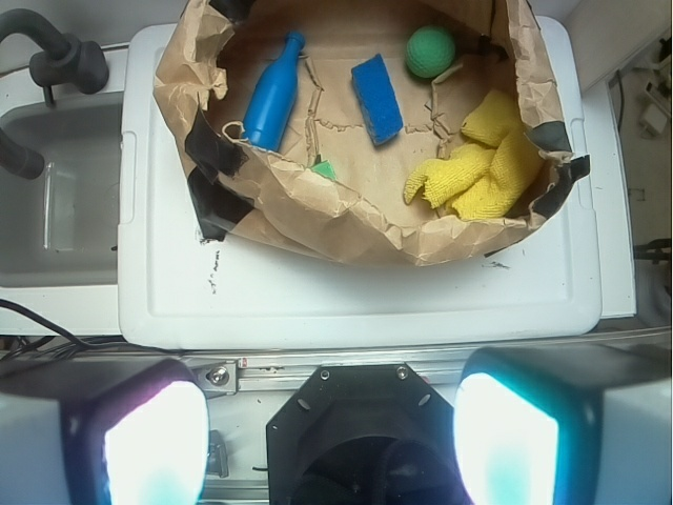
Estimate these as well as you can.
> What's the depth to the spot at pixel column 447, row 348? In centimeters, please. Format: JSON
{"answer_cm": 28.8}
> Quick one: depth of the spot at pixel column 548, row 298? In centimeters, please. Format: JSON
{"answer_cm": 29.0}
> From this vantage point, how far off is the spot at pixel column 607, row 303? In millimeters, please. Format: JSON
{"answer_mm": 295}
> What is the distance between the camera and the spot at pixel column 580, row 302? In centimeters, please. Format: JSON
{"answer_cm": 29.0}
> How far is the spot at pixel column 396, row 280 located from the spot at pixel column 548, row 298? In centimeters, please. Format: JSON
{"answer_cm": 13.4}
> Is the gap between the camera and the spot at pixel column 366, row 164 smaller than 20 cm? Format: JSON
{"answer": false}
